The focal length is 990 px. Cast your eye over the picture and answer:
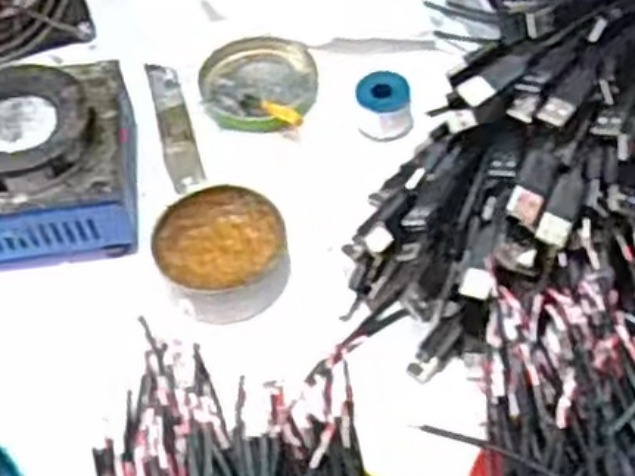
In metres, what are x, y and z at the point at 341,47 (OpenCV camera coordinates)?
(0.014, -0.109, 0.572)

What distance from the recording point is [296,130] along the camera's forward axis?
21.36 inches

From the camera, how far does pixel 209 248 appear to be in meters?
0.490

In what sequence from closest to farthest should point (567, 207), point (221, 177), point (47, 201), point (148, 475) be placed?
point (148, 475)
point (567, 207)
point (47, 201)
point (221, 177)

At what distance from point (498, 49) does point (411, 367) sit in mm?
160

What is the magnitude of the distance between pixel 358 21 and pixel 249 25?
0.210 feet

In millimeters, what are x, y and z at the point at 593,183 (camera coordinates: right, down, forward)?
(119, -24, 421)

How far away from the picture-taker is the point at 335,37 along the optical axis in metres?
0.574

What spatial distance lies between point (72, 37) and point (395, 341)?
279mm

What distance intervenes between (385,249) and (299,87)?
0.140m

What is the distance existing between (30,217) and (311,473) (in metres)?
0.195

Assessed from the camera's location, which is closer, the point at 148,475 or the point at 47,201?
the point at 148,475

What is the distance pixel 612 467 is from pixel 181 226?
0.244 m

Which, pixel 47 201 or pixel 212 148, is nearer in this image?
pixel 47 201

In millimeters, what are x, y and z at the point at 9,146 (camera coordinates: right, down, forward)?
(-143, -43, 484)

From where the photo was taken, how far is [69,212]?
0.486 metres

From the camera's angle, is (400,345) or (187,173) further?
(187,173)

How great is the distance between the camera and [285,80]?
0.568 metres

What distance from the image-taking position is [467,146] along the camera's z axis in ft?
1.579

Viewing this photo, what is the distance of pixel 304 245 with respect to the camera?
503 millimetres

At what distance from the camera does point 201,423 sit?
0.383 m

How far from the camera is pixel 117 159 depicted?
1.622 ft

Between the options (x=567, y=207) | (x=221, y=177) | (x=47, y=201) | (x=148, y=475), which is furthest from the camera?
(x=221, y=177)
